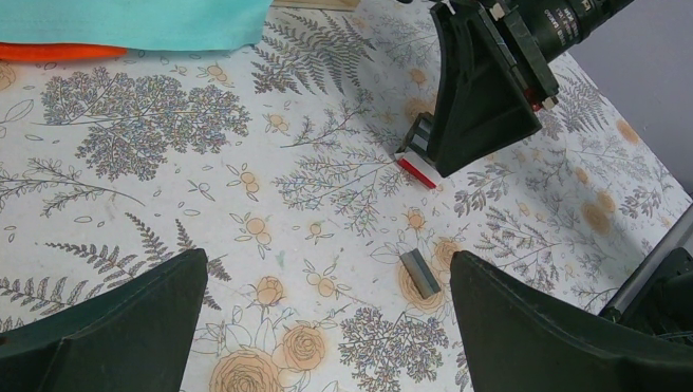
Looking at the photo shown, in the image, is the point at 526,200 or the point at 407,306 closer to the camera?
the point at 407,306

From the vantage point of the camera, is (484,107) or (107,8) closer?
(107,8)

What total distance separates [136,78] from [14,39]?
0.07 m

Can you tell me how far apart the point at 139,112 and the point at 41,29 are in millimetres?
73

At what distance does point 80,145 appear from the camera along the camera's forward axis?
26.7cm

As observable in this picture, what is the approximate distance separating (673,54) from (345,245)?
1.984 ft

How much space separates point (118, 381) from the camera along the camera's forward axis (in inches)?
3.45

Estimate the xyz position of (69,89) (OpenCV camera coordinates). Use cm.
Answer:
(-17.5, -6.7, 28.1)

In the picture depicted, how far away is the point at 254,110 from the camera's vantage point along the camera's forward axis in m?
0.34

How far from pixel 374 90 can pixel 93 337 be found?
370 millimetres

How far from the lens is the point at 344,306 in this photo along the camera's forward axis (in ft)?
0.97

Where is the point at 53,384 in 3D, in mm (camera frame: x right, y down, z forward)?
(-45, 29, 67)

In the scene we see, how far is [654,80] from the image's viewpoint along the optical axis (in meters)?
0.67

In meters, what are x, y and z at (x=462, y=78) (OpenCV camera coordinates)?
(0.081, -0.082, 0.322)

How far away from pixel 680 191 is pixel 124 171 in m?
0.67

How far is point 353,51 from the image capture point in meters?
0.43

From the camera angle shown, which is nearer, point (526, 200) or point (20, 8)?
point (20, 8)

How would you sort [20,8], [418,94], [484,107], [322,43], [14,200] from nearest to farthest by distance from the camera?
[14,200], [20,8], [484,107], [322,43], [418,94]

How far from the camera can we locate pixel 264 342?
259mm

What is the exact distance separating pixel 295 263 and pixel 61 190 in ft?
0.47

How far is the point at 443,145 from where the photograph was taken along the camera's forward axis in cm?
34.8

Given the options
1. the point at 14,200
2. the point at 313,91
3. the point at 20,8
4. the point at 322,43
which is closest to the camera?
the point at 14,200

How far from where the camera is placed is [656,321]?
0.42 meters
